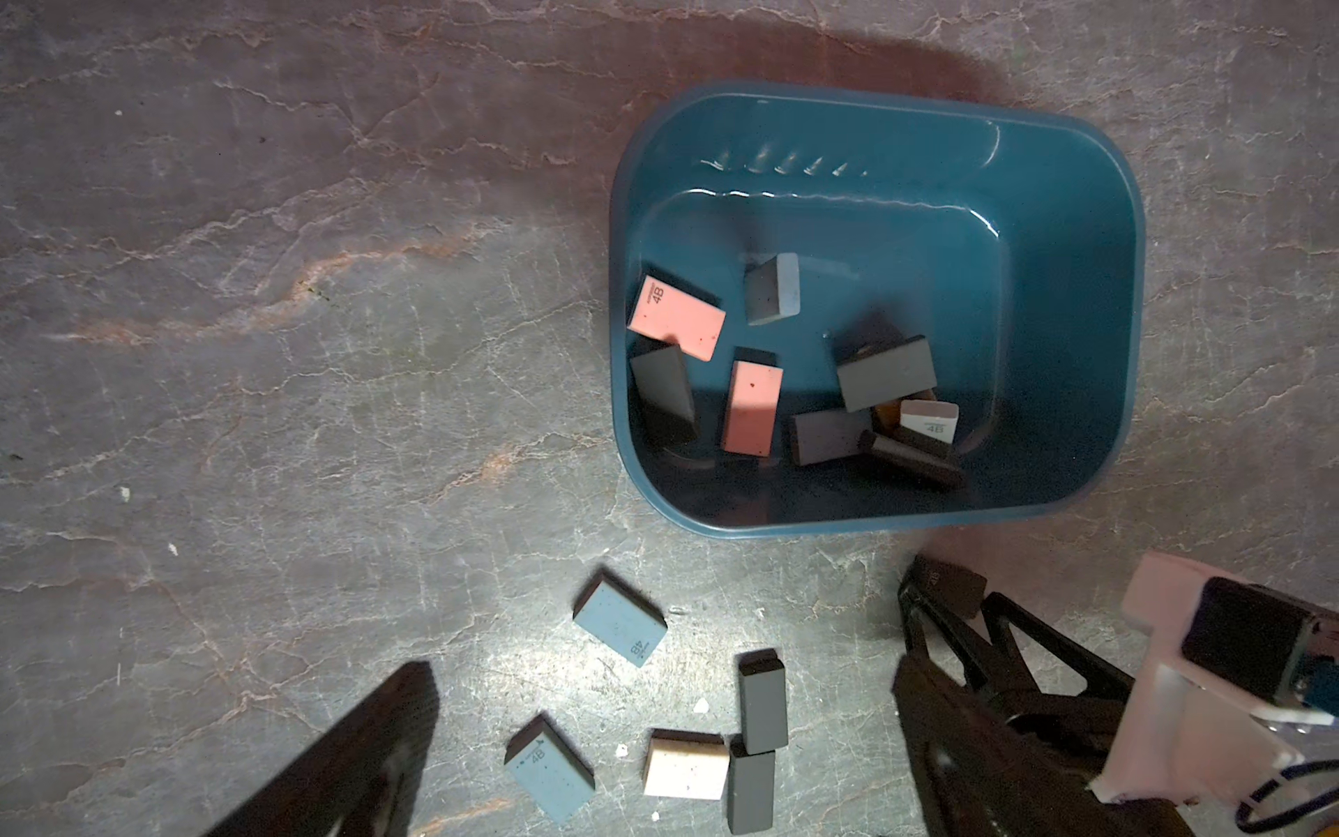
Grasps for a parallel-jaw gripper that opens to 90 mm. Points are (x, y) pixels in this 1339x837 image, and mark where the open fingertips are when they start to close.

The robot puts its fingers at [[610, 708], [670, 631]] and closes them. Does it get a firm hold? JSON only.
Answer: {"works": false, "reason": "slips"}

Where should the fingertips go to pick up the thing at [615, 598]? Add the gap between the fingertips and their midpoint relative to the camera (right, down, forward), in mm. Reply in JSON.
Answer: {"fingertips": [[592, 655], [648, 578]], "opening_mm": 47, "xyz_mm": [-23, 100, 249]}

